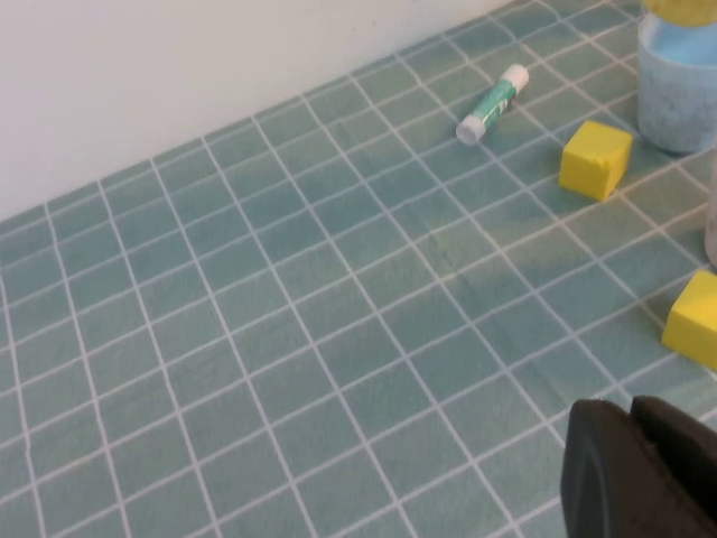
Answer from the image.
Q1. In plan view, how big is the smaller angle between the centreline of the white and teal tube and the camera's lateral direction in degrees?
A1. About 49 degrees.

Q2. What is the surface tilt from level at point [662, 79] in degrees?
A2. About 80 degrees.

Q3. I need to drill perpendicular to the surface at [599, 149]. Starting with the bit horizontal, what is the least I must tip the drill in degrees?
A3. About 89 degrees.

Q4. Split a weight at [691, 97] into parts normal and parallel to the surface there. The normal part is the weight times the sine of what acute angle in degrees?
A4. About 11 degrees.

